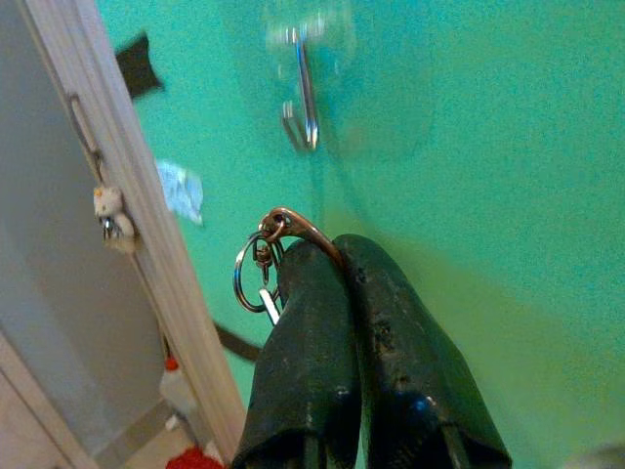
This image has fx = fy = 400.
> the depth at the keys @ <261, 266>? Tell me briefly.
Around 13.2 centimetres.
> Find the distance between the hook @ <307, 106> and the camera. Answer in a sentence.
The hook @ <307, 106> sits about 10.9 centimetres away.
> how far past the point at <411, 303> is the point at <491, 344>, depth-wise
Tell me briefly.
Something like 3.5 centimetres.
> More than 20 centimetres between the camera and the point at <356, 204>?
no
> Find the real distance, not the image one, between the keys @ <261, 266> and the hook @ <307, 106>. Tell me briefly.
~5.4 centimetres
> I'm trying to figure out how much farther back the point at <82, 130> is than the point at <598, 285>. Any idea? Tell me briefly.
Around 40.7 centimetres deeper.
